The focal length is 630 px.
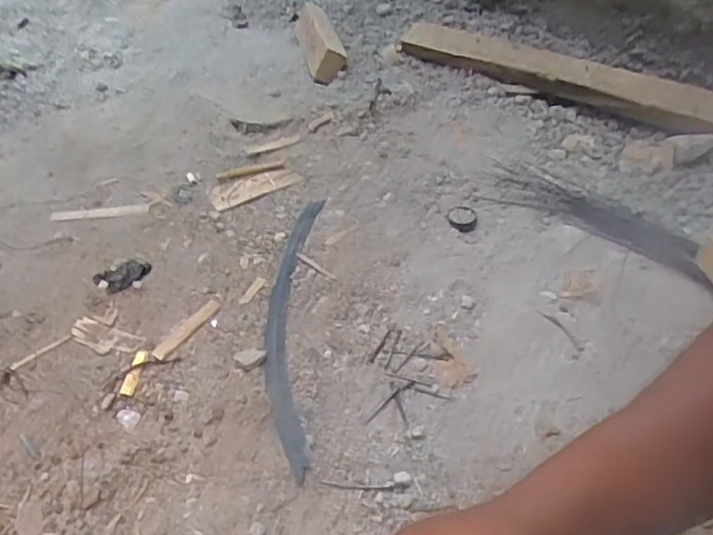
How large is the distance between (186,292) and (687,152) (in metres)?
0.712

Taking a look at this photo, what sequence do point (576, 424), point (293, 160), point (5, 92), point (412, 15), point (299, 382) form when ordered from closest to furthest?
point (576, 424) → point (299, 382) → point (293, 160) → point (5, 92) → point (412, 15)

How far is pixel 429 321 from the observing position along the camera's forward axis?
0.693m

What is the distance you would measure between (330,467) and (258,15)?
1.300 metres

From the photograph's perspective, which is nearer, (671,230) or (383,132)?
(671,230)

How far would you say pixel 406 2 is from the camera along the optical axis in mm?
1452

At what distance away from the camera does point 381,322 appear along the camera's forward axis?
2.290 feet

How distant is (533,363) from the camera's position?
2.073 ft

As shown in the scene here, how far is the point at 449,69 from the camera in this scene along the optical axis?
117.8 centimetres

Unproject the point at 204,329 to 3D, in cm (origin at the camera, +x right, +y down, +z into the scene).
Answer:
(-17.2, 7.0, 70.7)

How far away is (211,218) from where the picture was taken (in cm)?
87.0

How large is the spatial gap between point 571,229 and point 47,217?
0.714 metres

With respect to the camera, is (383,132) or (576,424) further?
(383,132)

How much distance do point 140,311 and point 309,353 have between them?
8.68 inches

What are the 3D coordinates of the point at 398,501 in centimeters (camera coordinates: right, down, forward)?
(3.6, 20.2, 54.1)

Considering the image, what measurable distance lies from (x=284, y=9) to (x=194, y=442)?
51.47 inches

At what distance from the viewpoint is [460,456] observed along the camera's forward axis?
0.569m

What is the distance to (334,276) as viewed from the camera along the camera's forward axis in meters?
0.760

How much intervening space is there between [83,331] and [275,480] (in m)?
0.308

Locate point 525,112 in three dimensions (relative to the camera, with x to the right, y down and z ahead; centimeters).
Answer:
(27.8, -25.5, 103.3)

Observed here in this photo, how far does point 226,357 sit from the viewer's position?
2.211 feet

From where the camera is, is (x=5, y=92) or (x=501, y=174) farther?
(x=5, y=92)

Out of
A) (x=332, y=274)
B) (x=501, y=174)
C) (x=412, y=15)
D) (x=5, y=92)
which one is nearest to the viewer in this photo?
(x=332, y=274)
